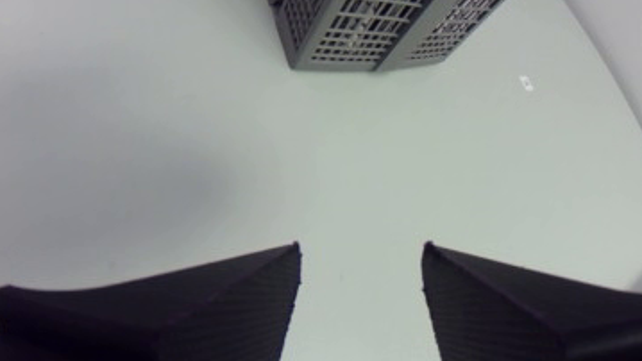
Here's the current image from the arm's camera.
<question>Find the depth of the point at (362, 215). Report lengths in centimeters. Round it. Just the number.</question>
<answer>25</answer>
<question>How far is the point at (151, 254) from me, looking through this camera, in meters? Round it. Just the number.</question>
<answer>0.20</answer>
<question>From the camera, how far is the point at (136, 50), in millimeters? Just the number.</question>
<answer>237</answer>
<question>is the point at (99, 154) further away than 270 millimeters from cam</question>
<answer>No</answer>
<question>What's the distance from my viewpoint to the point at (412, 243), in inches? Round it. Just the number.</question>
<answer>10</answer>
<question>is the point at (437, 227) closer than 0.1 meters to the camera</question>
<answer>No</answer>
